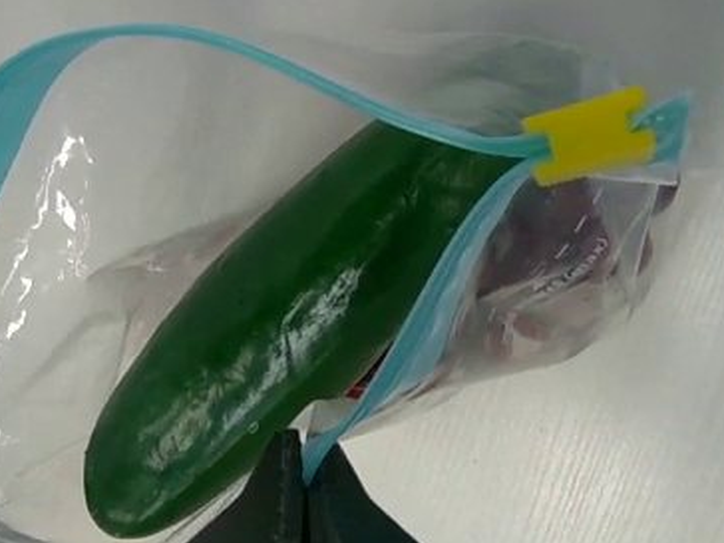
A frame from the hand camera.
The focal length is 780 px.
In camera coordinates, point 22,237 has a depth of 0.35 m.
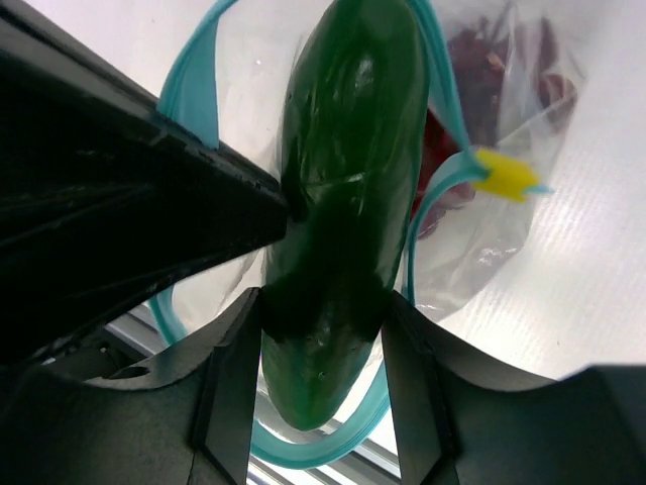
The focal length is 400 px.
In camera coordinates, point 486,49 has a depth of 0.20 m.
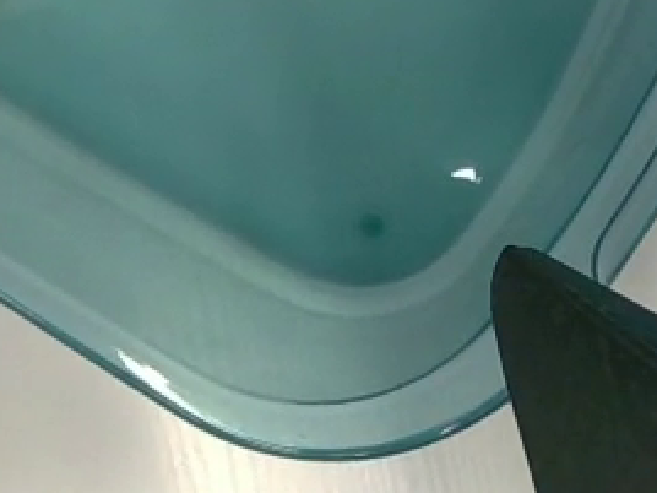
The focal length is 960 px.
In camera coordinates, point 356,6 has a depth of 0.33 m.
